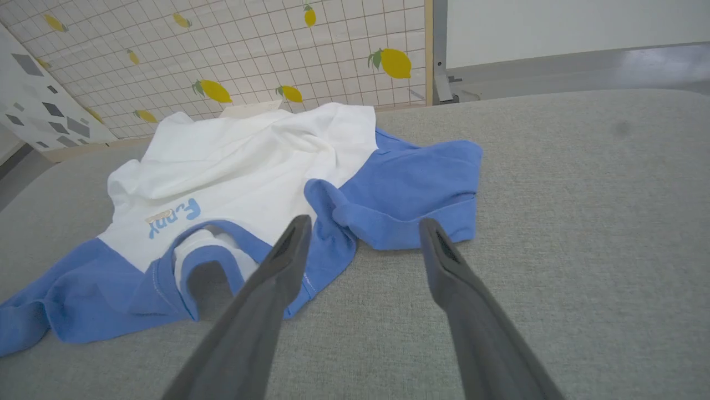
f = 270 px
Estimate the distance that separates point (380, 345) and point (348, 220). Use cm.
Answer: About 8.4 centimeters, straight-line.
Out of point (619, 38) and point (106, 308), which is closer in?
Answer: Point (106, 308) is in front.
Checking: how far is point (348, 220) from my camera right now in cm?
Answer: I'd estimate 19.7 centimeters.
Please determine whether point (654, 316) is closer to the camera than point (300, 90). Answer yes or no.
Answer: Yes
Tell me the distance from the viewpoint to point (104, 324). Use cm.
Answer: Estimated at 21.8 centimeters.
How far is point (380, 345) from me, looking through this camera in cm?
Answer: Point (380, 345) sits about 17.1 centimeters away.
